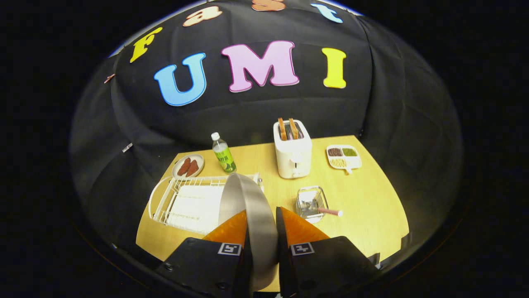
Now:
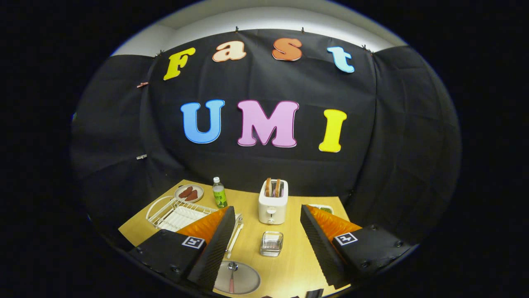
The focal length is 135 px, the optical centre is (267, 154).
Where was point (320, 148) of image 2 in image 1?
[325, 84]
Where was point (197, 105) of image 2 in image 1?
[173, 66]
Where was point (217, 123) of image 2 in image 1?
[200, 76]
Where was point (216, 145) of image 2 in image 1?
[204, 100]
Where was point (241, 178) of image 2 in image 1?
[243, 132]
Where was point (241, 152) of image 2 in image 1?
[236, 101]
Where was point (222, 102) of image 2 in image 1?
[202, 55]
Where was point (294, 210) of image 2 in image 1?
[316, 155]
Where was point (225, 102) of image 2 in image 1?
[206, 54]
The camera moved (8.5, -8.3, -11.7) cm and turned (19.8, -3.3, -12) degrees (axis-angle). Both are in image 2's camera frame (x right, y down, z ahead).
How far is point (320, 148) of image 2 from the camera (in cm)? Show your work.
In image 1: (325, 84)
Lens distortion: too large to triangulate
Depth ~ 79.6 cm
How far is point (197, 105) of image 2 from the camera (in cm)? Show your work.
In image 1: (173, 66)
Lens distortion: too large to triangulate
Depth ~ 73.0 cm
